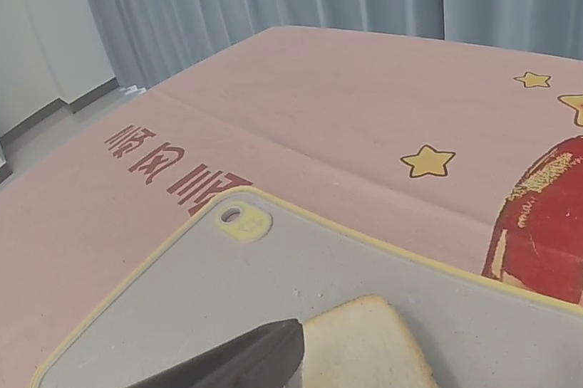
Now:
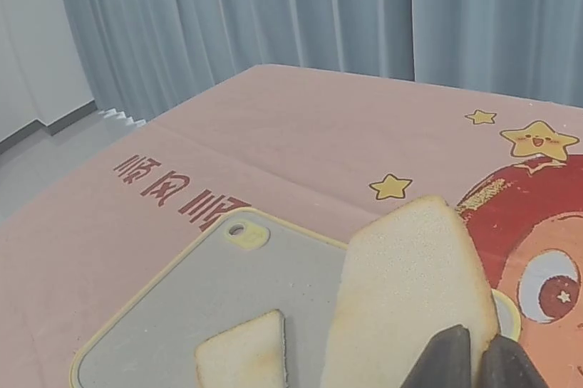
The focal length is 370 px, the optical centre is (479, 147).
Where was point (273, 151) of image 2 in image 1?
[283, 118]
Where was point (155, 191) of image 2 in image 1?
[145, 167]
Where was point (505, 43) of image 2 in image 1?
[544, 7]
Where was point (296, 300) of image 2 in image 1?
[302, 317]
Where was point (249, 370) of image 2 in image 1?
out of view
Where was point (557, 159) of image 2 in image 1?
out of view
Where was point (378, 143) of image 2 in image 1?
[410, 108]
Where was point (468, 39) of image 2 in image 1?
[503, 3]
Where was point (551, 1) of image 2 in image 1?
out of view
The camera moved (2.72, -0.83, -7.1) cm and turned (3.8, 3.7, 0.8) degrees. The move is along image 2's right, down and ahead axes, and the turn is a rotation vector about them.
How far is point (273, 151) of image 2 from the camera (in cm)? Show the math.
In image 1: (283, 118)
Lens distortion: too large to triangulate
Depth by eye ≈ 36.5 cm
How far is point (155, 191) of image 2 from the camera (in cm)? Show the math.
In image 1: (145, 167)
Lens distortion: too large to triangulate
Depth by eye ≈ 29.9 cm
